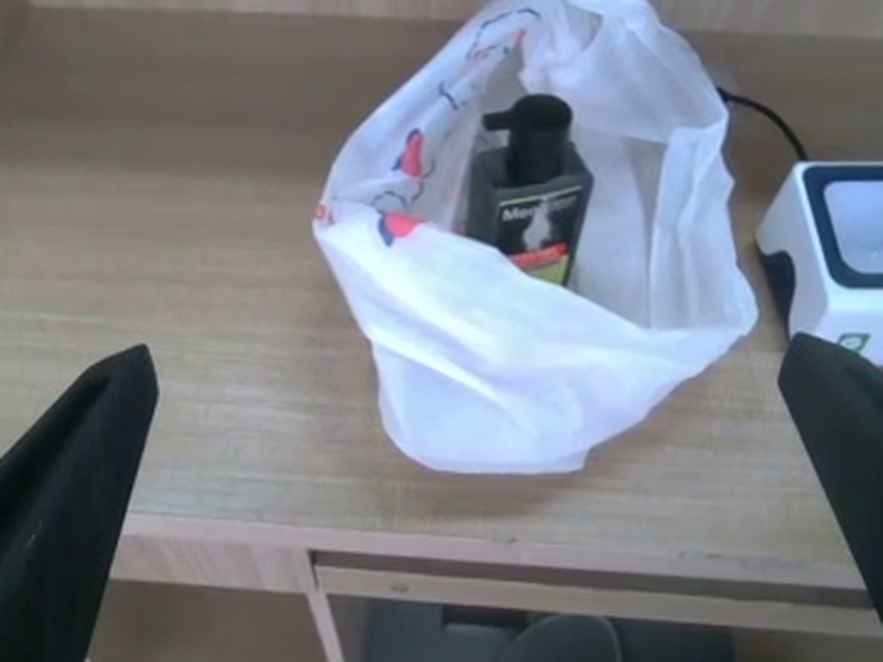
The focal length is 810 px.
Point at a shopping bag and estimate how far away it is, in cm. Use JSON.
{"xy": [464, 413], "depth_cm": 38.6}
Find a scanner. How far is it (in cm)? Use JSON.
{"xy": [874, 248], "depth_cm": 45.2}
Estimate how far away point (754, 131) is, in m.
0.603
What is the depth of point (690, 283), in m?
0.462
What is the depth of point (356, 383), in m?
0.469
